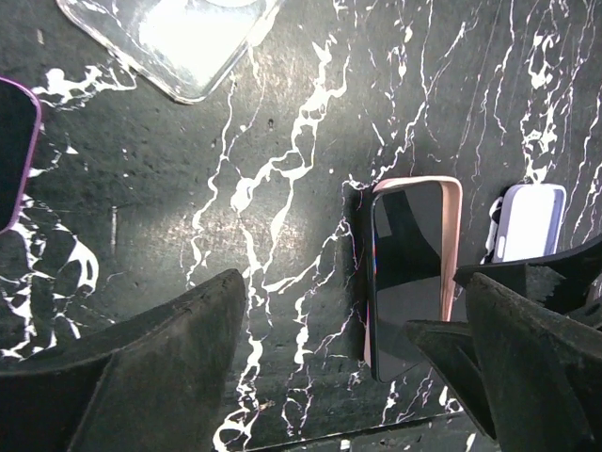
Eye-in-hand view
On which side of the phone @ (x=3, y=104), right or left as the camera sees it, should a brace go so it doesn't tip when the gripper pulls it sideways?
right

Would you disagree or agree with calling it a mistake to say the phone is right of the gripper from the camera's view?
agree

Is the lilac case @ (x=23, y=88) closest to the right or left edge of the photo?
left

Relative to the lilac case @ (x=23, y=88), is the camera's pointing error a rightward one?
yes

